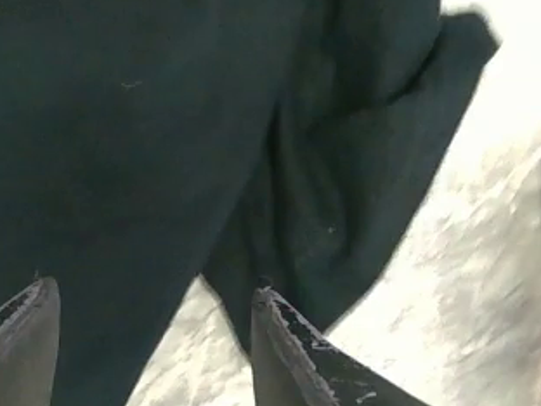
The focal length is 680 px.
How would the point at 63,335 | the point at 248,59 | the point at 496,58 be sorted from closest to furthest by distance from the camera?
the point at 63,335, the point at 248,59, the point at 496,58

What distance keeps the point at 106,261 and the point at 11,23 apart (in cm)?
10.6

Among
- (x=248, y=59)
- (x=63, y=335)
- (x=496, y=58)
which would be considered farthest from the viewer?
(x=496, y=58)

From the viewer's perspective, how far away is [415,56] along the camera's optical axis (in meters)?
0.295

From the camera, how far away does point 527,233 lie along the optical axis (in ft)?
1.485

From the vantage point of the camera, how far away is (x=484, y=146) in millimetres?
422

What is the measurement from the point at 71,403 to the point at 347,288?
0.446 ft

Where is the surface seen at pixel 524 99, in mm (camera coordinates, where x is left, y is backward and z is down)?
(-153, -436, -62)

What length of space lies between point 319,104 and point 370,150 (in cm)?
3.5

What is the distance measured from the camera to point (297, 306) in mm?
324

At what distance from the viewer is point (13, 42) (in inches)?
10.07

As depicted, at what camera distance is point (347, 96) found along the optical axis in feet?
1.003

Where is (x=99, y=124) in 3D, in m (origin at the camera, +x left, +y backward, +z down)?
(0.071, -0.277, -0.033)

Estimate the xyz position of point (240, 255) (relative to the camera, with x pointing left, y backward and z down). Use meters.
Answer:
(0.015, -0.333, 0.026)

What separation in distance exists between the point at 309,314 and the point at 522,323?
0.201 metres

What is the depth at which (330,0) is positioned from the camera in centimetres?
31.5

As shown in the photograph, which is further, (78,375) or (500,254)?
(500,254)

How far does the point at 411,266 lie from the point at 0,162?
0.241m

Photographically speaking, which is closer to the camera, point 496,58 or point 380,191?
point 380,191

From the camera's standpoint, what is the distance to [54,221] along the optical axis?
27.6 cm

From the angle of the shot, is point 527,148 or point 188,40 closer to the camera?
point 188,40

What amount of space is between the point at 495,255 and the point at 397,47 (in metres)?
0.195

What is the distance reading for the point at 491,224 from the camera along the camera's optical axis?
433 mm
